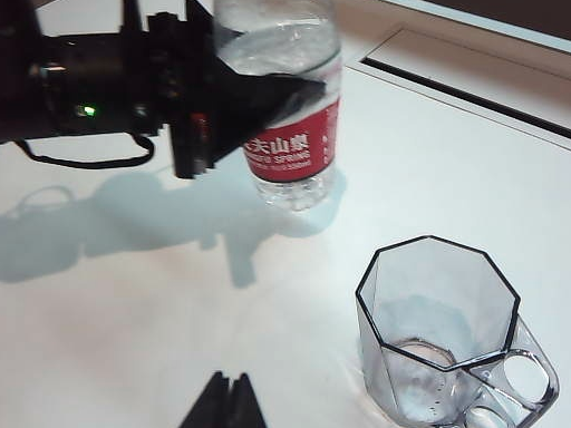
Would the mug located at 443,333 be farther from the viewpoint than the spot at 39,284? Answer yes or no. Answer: No
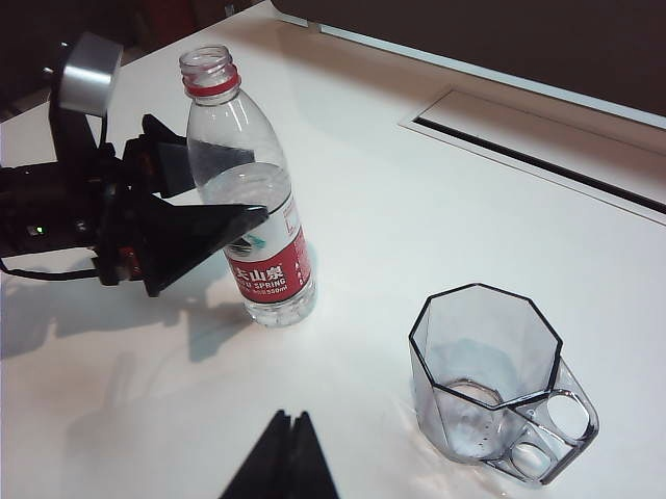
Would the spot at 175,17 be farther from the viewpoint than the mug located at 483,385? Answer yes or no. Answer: Yes
